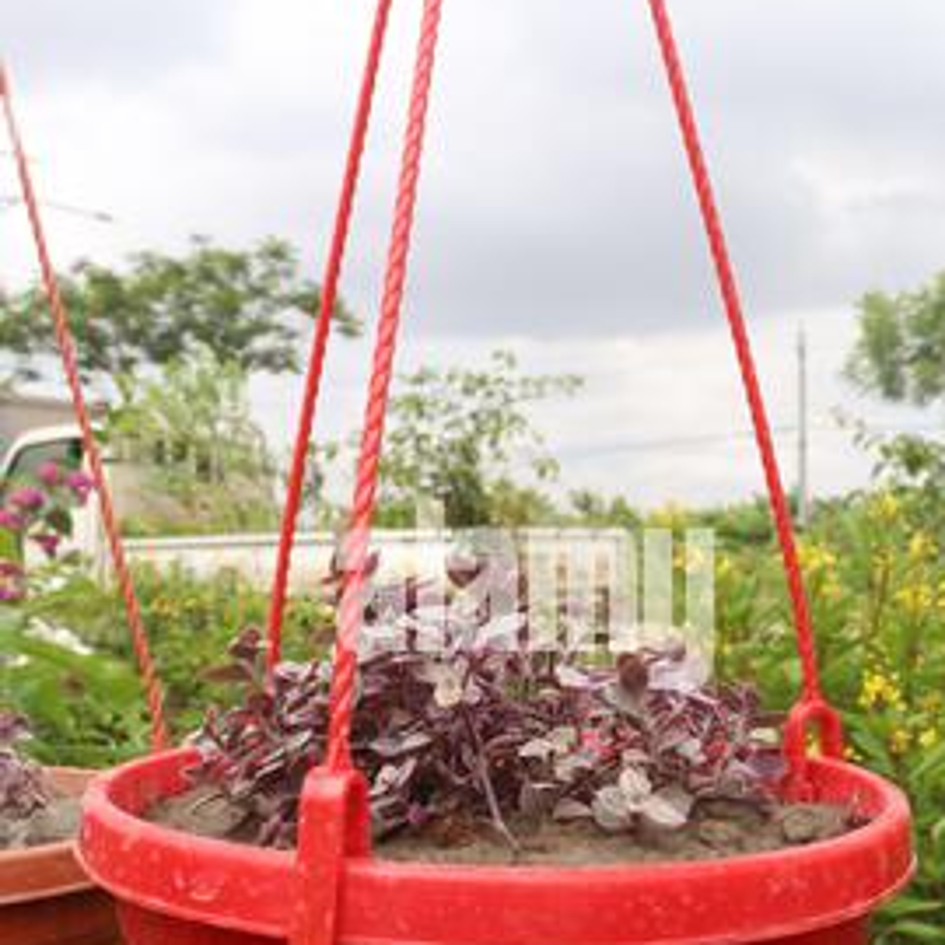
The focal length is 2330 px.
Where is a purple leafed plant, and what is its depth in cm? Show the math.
Pixel: (491, 729)
Edge pixels: (211, 722), (771, 743)
Size in pixels = sqrt((771 - 211)^2 + (743 - 722)^2) = 560 px
Actual size ≈ 18.5 cm
Distance = focal length * actual size / size in pixels = 2330 * 18.5 / 560 = 77.0 cm
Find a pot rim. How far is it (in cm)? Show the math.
Pixel: (498, 890)
Edge pixels: (85, 862), (897, 890)
Size in pixels = sqrt((897 - 85)^2 + (890 - 862)^2) = 812 px
Actual size ≈ 23.3 cm
Distance = focal length * actual size / size in pixels = 2330 * 23.3 / 812 = 66.9 cm
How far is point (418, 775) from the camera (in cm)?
75.9
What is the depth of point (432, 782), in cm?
76.2
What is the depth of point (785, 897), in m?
0.682
